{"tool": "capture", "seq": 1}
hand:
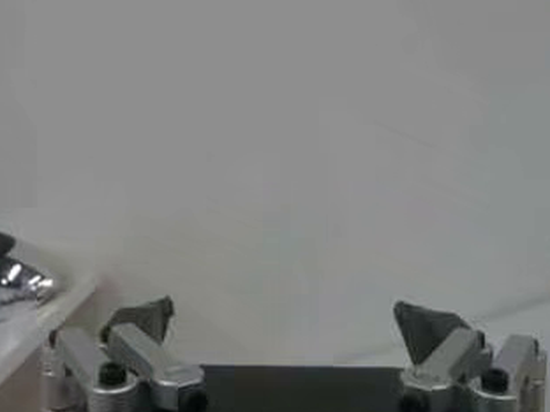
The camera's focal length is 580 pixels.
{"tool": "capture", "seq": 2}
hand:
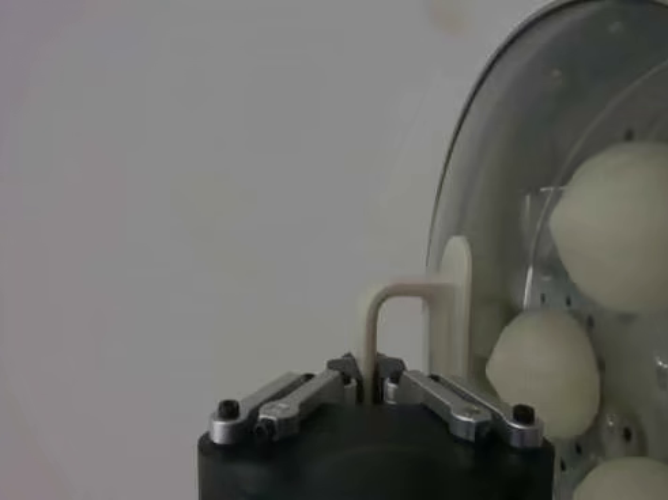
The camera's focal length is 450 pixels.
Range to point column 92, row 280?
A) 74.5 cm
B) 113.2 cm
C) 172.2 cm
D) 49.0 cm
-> D)
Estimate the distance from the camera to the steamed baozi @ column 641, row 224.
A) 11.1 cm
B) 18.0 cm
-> B)
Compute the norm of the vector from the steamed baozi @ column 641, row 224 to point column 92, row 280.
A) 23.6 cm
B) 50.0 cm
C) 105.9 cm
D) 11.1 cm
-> B)
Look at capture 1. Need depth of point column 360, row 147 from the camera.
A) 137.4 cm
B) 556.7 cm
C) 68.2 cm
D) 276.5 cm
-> C)
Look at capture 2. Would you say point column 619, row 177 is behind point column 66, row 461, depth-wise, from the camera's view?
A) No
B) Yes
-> A)
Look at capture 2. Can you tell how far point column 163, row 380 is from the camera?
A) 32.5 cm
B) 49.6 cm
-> B)
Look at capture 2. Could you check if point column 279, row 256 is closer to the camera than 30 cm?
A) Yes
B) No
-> B)
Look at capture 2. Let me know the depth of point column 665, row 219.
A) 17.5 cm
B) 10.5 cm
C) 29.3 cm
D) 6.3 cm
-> A)
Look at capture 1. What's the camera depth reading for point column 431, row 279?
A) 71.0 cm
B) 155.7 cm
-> A)
